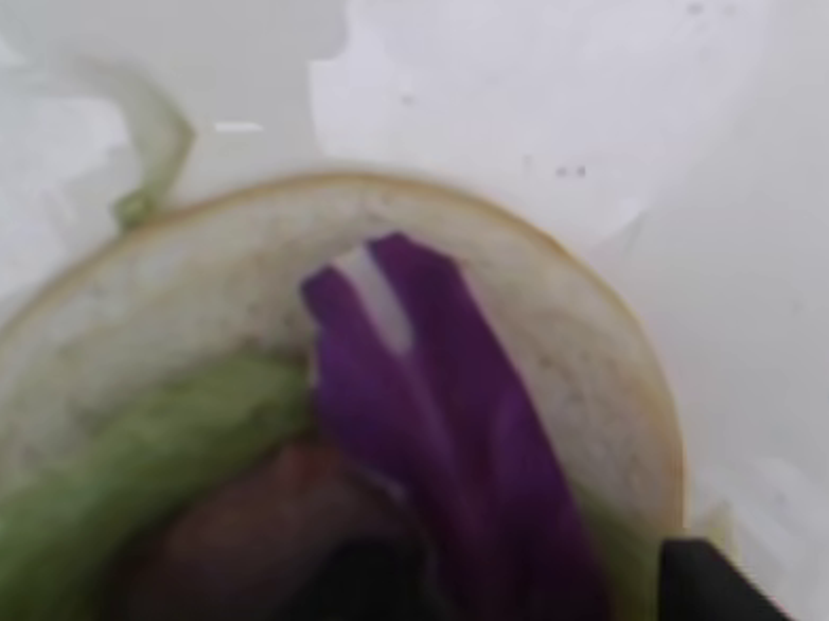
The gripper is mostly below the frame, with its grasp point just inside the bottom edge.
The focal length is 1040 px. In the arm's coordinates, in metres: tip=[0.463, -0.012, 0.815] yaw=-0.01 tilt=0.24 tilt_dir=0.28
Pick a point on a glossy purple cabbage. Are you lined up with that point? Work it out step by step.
Glossy purple cabbage: at (473, 619)
Where the gripper would land: (528, 616)
Error right in the image ≈ -0.008 m
Error up in the image ≈ 0.005 m
Image right, in the arm's axes = (cos(yaw), sin(yaw)) = (cos(-0.01), sin(-0.01)) = (1.000, -0.010)
Image up, in the arm's axes = (-sin(yaw), cos(yaw)) = (0.010, 1.000)
Move = error right × image right + error up × image up = -0.008 × (1.000, -0.010) + 0.005 × (0.010, 1.000) = (-0.008, 0.005) m
New position = tip + move = (0.463, -0.012) + (-0.008, 0.005) = (0.455, -0.007) m
Length of the move = √((-0.008)² + 0.005²) = 0.009 m
Lined up (within 0.02 m)? 0.009 < 0.02, so yes
